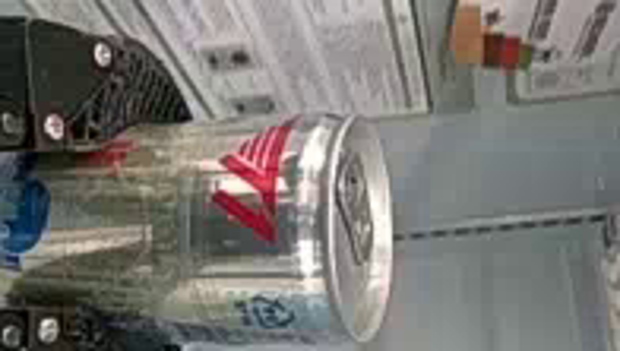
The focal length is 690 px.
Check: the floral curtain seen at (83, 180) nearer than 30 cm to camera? The camera can't see the floral curtain from here.
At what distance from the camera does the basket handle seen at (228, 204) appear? I can't answer that: there isn't a basket handle in the photo.
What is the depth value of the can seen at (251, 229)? Estimated at 14.9 cm.
